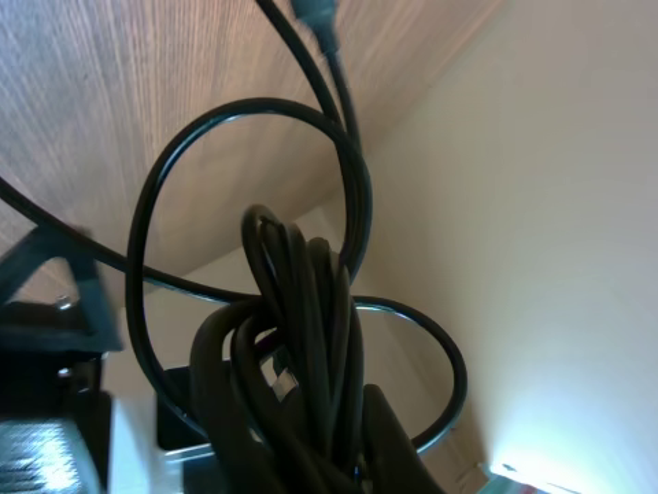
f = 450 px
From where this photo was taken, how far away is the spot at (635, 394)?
Around 56.4 cm
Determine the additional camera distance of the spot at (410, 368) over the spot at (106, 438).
Around 85.8 cm
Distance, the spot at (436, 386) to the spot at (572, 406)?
Around 37.5 cm
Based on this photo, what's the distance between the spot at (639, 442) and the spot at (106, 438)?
Around 69.2 cm
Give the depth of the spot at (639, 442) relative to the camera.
Around 59.6 cm
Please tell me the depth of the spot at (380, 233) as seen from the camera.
Around 91.8 cm
